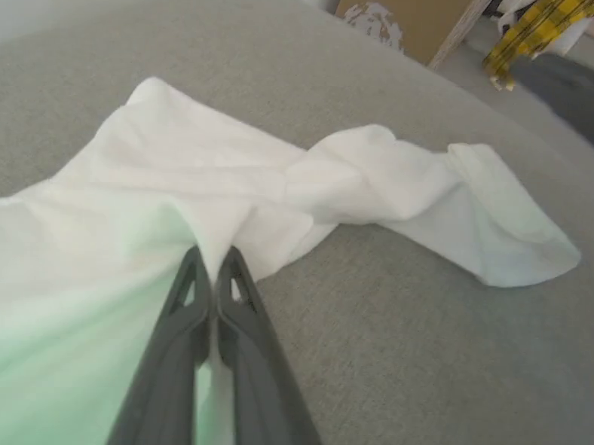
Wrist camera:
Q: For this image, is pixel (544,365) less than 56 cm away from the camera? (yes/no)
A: Yes
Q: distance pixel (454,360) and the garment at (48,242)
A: 20.0 cm
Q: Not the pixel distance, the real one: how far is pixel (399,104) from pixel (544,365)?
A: 21.4 cm
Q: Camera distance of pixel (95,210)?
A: 14.3 cm
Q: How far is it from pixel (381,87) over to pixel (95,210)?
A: 27.8 cm
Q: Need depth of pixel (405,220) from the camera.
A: 22.5 cm
